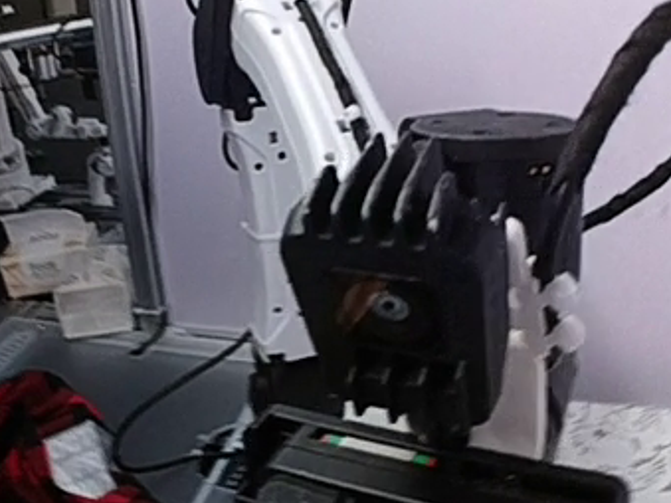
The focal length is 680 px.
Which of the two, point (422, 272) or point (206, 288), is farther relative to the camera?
point (206, 288)

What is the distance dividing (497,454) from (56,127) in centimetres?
120.9

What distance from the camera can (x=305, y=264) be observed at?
0.363 feet

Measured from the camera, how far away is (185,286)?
0.820 m

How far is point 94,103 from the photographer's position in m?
1.176

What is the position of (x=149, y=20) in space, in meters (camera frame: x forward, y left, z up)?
(0.687, 0.197, 0.253)

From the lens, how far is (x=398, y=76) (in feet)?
2.160

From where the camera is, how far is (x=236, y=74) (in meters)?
0.426

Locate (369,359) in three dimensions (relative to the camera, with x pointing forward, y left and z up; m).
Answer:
(0.124, -0.006, -0.020)

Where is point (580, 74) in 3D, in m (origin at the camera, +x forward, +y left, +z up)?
(0.616, -0.239, 0.174)

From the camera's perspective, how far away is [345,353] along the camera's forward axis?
0.124 metres

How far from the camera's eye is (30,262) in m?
0.919

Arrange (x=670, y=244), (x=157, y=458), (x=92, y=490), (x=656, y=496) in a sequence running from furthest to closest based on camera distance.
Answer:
(x=670, y=244)
(x=157, y=458)
(x=656, y=496)
(x=92, y=490)

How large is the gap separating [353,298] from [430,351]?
1.6cm

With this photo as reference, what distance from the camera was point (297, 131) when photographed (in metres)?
0.350

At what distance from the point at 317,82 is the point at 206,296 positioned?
504 millimetres

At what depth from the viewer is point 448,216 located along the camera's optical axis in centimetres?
9.9

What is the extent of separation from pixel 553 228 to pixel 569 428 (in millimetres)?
593

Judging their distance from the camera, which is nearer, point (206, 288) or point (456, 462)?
point (456, 462)

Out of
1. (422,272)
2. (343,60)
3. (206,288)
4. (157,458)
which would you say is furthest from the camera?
(206,288)

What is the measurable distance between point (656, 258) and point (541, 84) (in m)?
0.224

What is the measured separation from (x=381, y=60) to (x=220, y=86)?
26.4 centimetres

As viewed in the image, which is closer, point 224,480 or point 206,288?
point 224,480
